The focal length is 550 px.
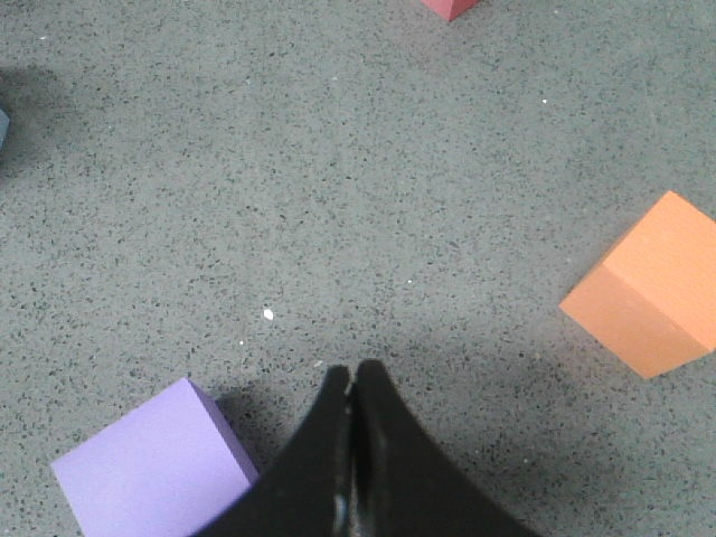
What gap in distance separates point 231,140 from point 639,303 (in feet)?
0.838

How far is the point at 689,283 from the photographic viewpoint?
0.260 metres

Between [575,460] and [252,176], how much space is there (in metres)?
0.245

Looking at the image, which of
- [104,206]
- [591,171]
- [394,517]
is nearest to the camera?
[394,517]

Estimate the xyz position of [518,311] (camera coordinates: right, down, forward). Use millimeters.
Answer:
(94, 32, 318)

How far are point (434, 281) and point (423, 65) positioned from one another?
0.165 meters

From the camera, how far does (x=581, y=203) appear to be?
348 millimetres

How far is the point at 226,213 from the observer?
1.108ft

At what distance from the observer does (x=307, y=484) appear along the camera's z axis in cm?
7.3

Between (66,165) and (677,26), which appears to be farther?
(677,26)

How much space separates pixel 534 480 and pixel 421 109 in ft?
0.780

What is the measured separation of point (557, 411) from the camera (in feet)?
0.969

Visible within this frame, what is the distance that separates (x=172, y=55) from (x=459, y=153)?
21.0 cm

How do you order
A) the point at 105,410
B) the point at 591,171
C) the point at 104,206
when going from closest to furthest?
the point at 105,410 → the point at 104,206 → the point at 591,171

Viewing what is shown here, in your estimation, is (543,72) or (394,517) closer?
(394,517)

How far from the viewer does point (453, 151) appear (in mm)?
362

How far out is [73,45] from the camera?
38.8cm

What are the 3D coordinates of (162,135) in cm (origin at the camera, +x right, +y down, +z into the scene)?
(-12.4, -7.8, 36.0)

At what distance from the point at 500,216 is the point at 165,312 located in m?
0.208

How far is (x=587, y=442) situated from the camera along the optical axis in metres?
0.289

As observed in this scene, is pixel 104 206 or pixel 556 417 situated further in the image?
pixel 104 206

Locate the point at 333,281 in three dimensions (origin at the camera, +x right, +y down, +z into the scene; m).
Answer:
(-0.012, 0.015, 0.321)

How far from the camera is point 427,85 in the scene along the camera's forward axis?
38.4 cm
